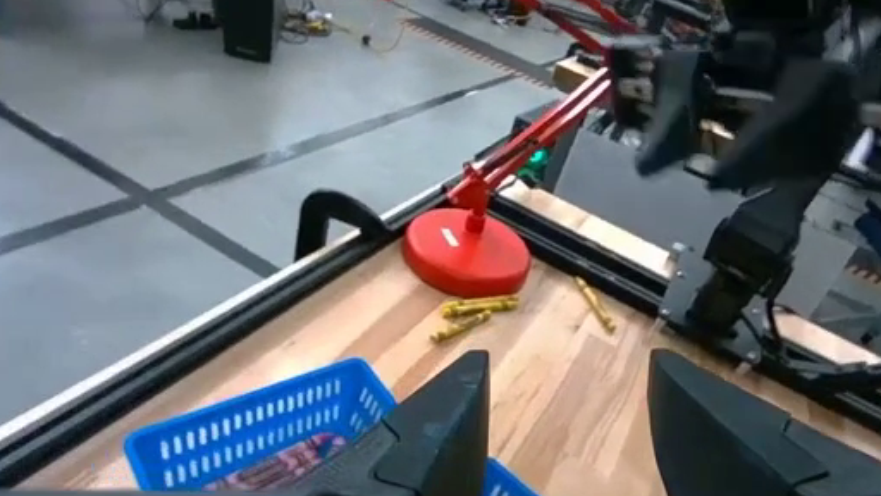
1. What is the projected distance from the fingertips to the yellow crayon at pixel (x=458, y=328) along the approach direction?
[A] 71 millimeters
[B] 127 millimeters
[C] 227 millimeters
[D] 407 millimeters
[D]
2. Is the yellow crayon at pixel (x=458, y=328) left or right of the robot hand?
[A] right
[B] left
[B]
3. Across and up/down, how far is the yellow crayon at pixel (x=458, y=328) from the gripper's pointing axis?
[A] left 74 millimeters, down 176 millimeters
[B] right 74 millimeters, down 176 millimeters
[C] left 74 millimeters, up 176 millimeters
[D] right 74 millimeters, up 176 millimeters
[A]
